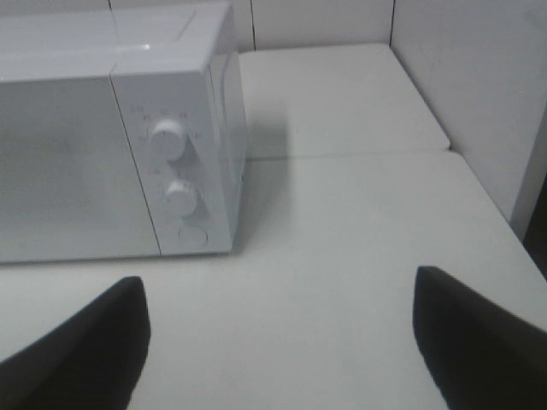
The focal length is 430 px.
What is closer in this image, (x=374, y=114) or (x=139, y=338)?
(x=139, y=338)

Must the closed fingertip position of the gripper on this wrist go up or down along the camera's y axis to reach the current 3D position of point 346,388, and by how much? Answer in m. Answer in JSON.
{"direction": "down", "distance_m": 0.157}

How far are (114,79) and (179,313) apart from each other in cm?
26.2

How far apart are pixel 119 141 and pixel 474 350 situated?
431mm

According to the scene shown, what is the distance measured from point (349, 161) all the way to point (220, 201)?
0.301 meters

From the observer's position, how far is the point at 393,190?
658 mm

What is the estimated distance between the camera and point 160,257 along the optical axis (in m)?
0.561

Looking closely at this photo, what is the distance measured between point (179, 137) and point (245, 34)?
748mm

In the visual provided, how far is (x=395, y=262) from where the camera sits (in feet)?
1.759

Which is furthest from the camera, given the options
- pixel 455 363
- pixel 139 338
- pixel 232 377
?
pixel 232 377

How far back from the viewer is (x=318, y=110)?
880 mm

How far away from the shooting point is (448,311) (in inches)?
3.79

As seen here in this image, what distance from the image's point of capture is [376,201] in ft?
2.096

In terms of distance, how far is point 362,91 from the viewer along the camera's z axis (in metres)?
0.948

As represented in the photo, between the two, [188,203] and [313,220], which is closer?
[188,203]

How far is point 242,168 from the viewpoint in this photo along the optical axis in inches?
26.97

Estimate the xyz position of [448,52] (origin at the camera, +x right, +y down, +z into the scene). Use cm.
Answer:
(29.2, -23.1, 72.5)

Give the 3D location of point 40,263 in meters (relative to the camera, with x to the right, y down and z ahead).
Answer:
(-0.303, 0.096, 0.560)

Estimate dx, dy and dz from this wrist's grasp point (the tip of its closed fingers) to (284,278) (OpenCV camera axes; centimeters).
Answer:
(1.2, 7.7, 40.3)

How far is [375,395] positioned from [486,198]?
0.357m

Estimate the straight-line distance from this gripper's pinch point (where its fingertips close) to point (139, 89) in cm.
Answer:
35.2

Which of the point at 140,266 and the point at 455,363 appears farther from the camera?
the point at 140,266

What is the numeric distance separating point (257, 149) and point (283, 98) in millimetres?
208

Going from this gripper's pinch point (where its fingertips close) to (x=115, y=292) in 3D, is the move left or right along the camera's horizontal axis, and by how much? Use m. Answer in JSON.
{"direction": "left", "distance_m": 0.037}

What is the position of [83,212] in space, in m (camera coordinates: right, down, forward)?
(-0.226, 0.027, 0.510)

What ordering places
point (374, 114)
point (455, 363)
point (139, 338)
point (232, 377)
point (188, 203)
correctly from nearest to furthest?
point (455, 363) < point (139, 338) < point (232, 377) < point (188, 203) < point (374, 114)

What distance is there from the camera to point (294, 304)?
0.491m
